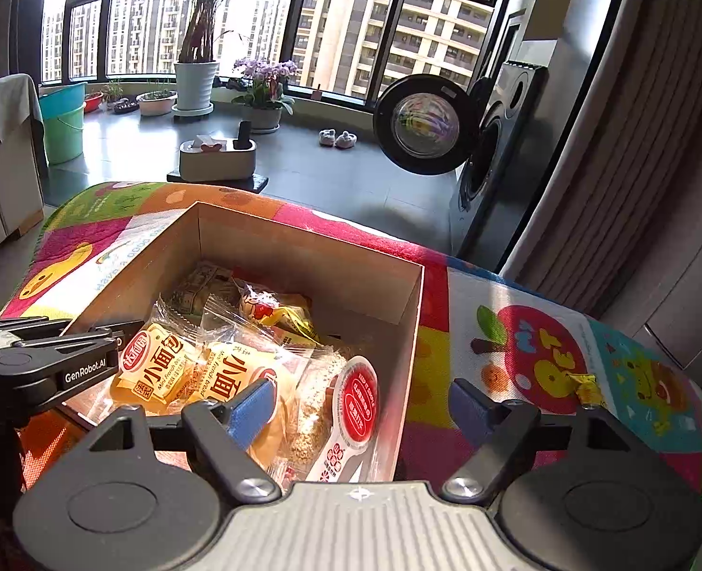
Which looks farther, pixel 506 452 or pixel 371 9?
pixel 371 9

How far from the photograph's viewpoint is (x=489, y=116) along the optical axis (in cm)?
132.6

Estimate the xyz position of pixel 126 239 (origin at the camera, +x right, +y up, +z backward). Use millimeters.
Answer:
(-261, 55, -353)

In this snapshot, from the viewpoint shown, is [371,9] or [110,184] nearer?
[110,184]

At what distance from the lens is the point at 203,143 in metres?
0.935

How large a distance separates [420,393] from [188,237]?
0.743 feet

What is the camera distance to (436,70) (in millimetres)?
2065

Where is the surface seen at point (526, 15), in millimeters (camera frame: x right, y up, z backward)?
(824, 1307, -1179)

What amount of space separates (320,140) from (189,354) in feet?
6.920

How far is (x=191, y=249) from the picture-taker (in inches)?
11.17

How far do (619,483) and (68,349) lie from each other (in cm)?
21.1

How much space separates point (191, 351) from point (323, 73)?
2571 millimetres

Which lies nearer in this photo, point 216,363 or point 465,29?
point 216,363

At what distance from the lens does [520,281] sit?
2.593 ft

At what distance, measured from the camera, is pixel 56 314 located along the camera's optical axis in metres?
0.225

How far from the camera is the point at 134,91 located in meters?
2.343

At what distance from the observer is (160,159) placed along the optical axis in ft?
5.302
